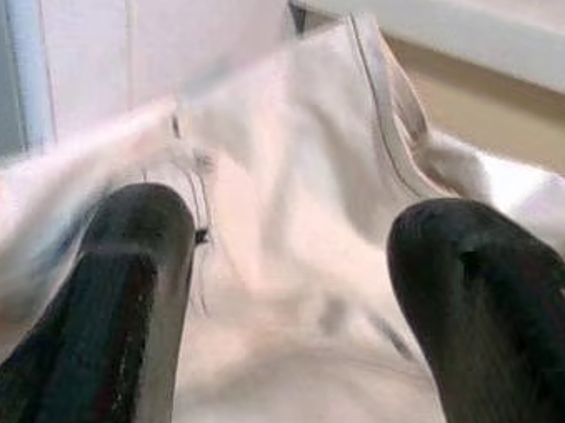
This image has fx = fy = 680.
Give the depth of the spot at pixel (212,240) relative to the camera. Measure in centimeters. -> about 31 cm
What's the camera's distance to the spot at pixel (357,10) in centimeters? -> about 44 cm
Looking at this photo, what's the depth of the spot at pixel (195,185) in centimeters? -> about 32 cm
Estimate the real-world distance between the spot at pixel (494,4) and the spot at pixel (212,240). Measure in centimeters. -> about 23 cm
